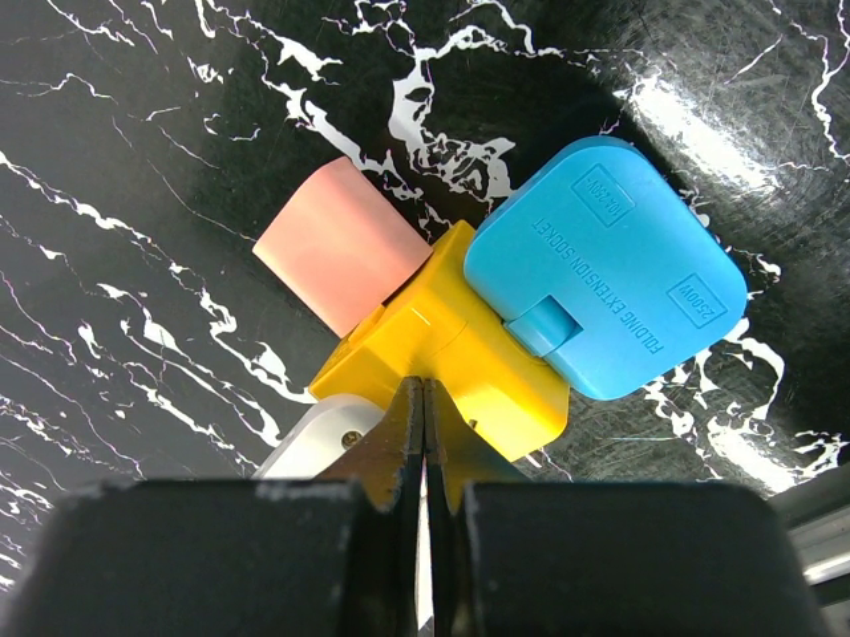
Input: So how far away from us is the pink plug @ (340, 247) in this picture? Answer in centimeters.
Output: 15.8 cm
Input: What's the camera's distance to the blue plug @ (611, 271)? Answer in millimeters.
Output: 135 mm
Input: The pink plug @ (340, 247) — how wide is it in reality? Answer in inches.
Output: 1.6 in
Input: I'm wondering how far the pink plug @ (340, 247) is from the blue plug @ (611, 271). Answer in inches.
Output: 3.1 in
